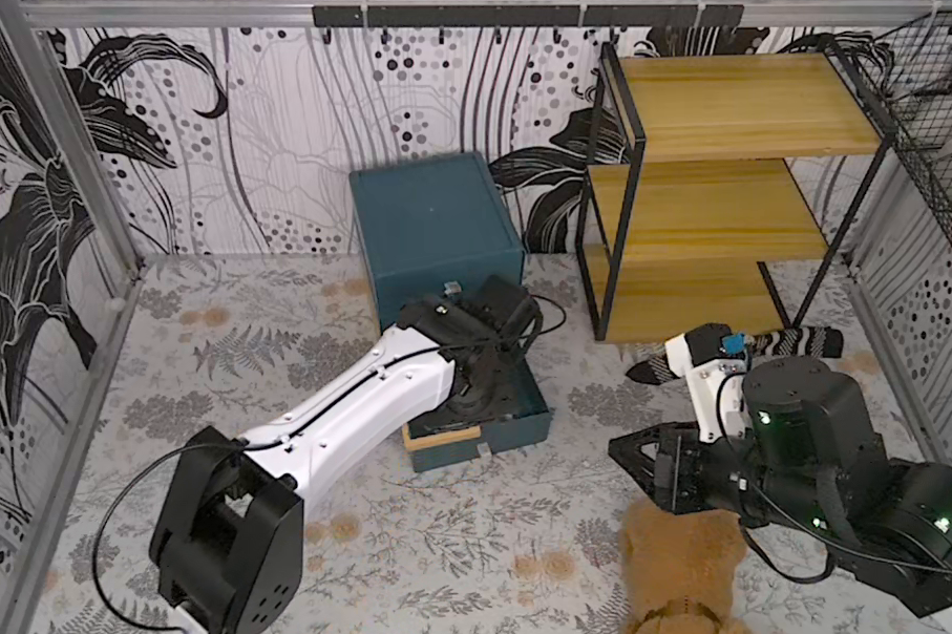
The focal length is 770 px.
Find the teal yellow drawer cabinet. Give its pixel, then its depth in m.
(423, 235), 0.957 m
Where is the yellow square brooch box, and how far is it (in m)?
(419, 435), 0.897 m
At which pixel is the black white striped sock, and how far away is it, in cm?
(817, 341), 110.3 cm
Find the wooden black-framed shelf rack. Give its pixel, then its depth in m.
(676, 230), 1.004 m
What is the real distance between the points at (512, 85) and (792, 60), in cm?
36.9
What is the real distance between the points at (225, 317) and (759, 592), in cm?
81.9
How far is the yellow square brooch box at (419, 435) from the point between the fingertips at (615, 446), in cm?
28.3
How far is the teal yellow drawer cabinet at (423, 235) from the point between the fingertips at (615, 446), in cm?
39.6
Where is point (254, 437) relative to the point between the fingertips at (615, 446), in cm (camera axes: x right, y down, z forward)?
-28.0, -3.1, -15.8
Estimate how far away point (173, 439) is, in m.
1.031
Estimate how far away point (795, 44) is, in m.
1.005
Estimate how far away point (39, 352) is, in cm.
102.0
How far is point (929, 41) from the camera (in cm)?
98.8
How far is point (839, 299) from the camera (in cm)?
118.5
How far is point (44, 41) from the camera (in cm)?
96.3
